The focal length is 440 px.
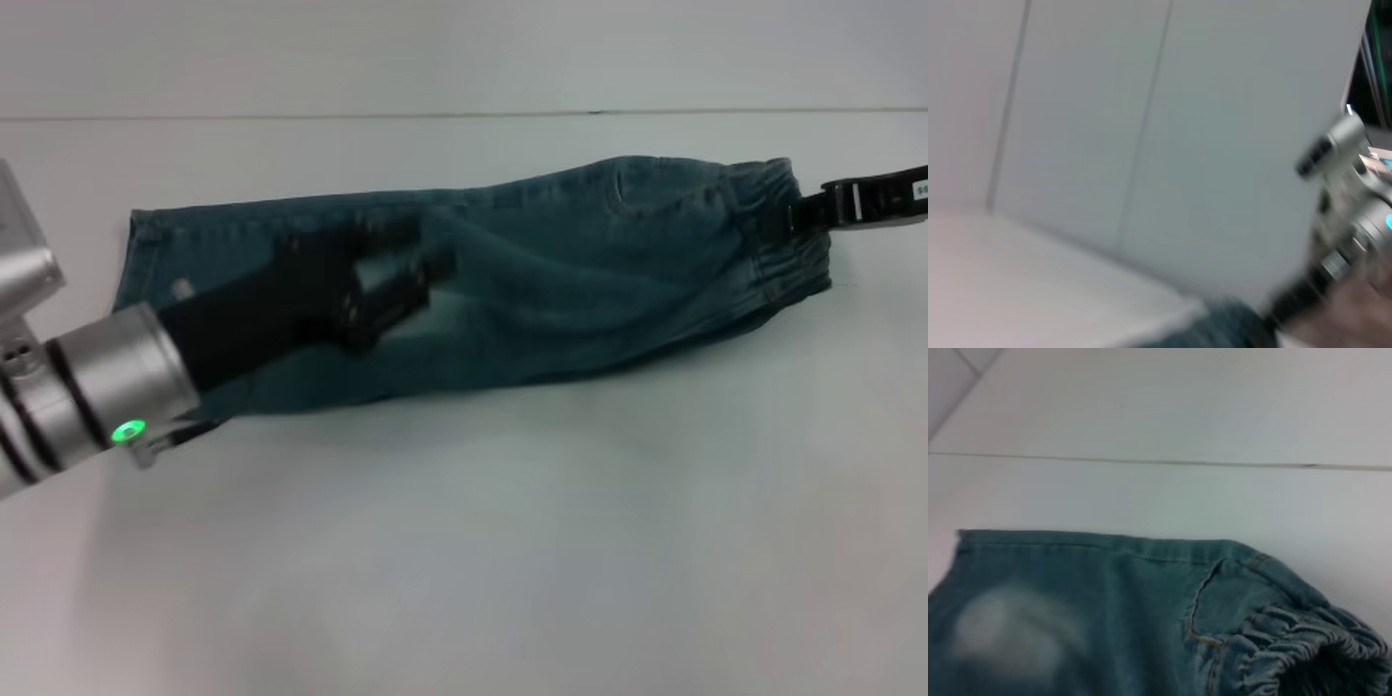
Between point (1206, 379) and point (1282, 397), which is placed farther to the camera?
point (1206, 379)

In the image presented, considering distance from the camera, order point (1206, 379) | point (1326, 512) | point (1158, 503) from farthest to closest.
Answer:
1. point (1206, 379)
2. point (1158, 503)
3. point (1326, 512)

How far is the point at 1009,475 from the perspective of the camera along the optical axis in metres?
0.627

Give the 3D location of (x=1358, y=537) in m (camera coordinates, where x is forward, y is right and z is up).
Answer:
(0.321, 0.140, -0.011)

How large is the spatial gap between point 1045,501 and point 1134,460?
0.130 m

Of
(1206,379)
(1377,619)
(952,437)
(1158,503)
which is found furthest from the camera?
(952,437)

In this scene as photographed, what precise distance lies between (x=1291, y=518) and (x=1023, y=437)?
46.6 centimetres

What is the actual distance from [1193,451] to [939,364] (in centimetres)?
59.5

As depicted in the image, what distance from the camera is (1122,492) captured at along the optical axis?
1.569ft

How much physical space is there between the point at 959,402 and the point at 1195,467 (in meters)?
0.608

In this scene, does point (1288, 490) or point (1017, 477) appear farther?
point (1017, 477)

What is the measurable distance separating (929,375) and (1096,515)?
532mm

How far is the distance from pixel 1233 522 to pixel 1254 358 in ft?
0.751

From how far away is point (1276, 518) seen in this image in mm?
362

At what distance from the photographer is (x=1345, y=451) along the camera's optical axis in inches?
14.60

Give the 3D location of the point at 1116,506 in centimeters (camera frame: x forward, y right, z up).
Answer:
(47.0, -5.2, 1.8)

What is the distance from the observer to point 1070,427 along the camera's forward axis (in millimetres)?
621

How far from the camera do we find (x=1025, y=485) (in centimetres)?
58.9

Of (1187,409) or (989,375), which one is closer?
(1187,409)

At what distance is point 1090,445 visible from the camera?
567mm

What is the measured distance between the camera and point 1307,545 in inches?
13.22

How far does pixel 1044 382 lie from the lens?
0.749 m

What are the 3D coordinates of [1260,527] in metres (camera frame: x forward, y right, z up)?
(0.364, 0.080, -0.004)
